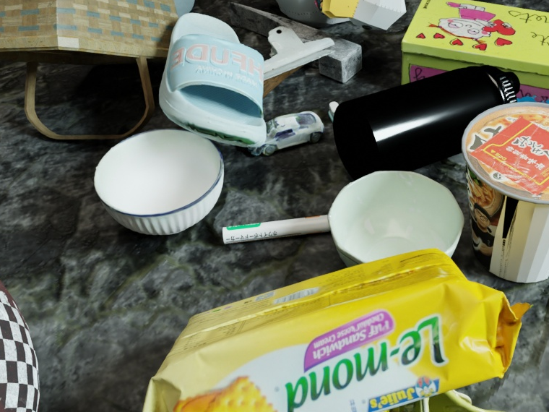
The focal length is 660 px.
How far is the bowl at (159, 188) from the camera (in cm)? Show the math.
Opposite edges: (93, 181), (223, 181)
Actual size across the view ≈ 12.5 cm
Apparent size = 223 - 93 = 130 px
Depth = focal length · actual size / apparent size = 660 · 12.5 / 130 = 63.5 cm
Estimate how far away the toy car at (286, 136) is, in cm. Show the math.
Opposite edges: (247, 148), (324, 128)
Actual size across the view ≈ 8.7 cm
Apparent size = √((324 - 247)² + (148 - 128)²) = 80 px
Depth = focal length · actual size / apparent size = 660 · 8.7 / 80 = 71.8 cm
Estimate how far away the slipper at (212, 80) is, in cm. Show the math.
Opposite edges: (215, 17), (215, 141)
Actual size across the view ≈ 13.1 cm
Apparent size = 141 - 17 = 124 px
Depth = focal length · actual size / apparent size = 660 · 13.1 / 124 = 69.7 cm
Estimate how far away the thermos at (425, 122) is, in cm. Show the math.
Opposite edges: (334, 141), (519, 88)
Actual size across the view ≈ 20.0 cm
Apparent size = √((519 - 334)² + (141 - 88)²) = 192 px
Depth = focal length · actual size / apparent size = 660 · 20.0 / 192 = 68.8 cm
